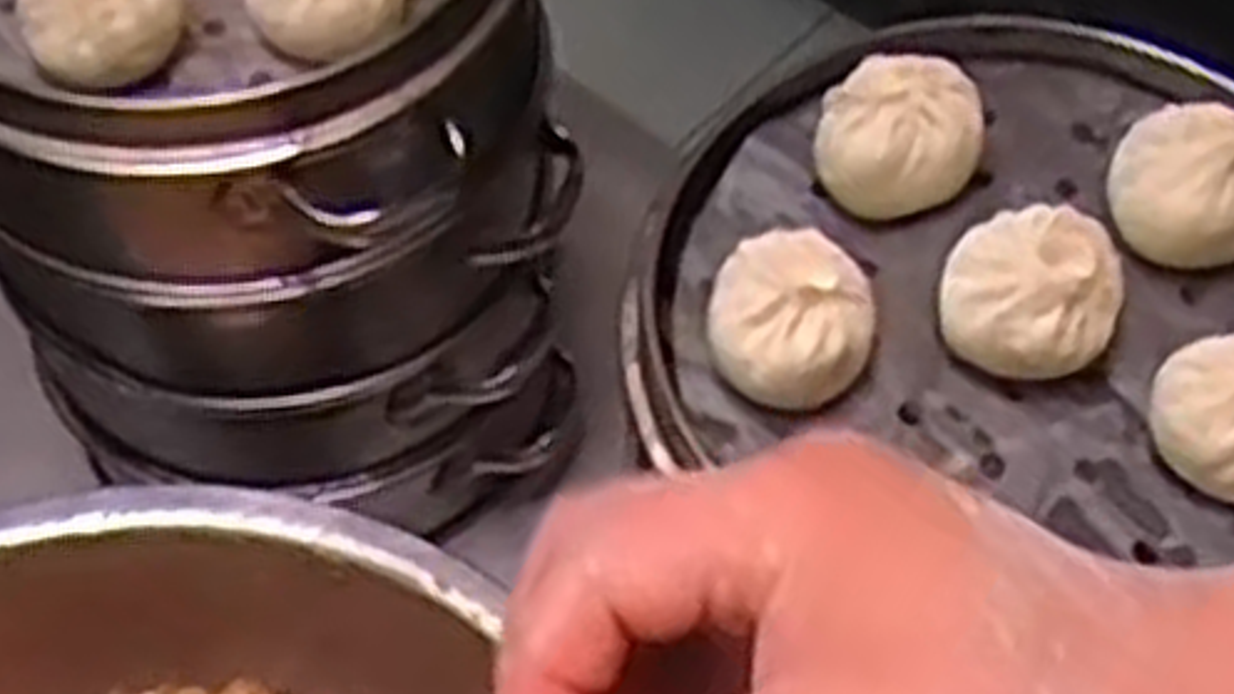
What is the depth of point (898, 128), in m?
0.467
